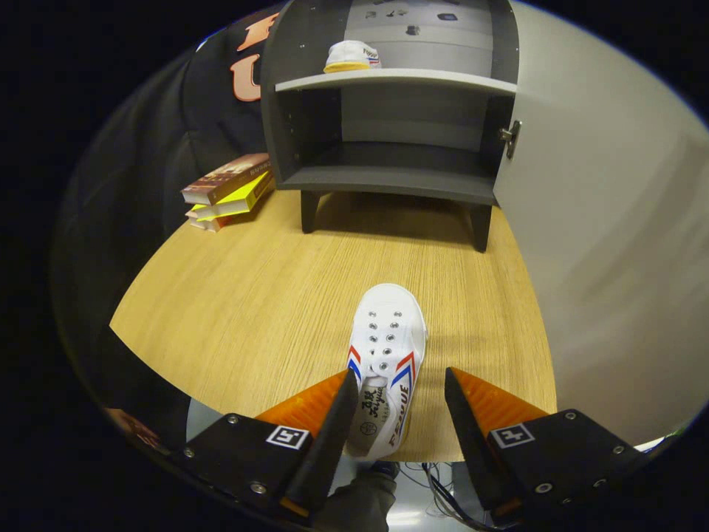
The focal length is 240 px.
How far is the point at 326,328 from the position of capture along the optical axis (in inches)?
11.37

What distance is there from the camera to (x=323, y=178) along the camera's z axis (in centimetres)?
35.1

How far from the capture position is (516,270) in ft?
1.03

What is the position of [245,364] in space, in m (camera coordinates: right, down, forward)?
(-0.145, 0.137, 0.262)

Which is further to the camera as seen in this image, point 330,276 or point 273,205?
point 273,205

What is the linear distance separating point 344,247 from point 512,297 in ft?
0.90

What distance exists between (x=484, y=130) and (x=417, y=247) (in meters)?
0.36

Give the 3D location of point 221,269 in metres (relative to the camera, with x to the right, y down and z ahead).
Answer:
(-0.242, 0.004, 0.392)

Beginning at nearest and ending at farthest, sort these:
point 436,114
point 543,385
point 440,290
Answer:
1. point 543,385
2. point 440,290
3. point 436,114

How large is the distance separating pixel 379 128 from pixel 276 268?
44.6 centimetres

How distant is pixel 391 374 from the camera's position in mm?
173

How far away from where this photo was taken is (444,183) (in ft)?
1.02

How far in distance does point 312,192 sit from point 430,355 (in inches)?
13.21

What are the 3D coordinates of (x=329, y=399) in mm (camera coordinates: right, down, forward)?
(-17, 77, 106)

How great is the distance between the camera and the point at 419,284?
320mm

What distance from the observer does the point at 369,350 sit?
19.2 centimetres

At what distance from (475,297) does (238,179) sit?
537 millimetres

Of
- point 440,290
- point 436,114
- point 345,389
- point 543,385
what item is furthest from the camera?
point 436,114

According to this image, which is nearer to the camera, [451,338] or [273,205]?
[451,338]

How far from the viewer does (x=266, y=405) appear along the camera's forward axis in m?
0.22

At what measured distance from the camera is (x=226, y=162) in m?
0.66

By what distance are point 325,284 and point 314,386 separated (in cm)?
22.5

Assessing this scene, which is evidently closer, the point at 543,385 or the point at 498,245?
the point at 543,385
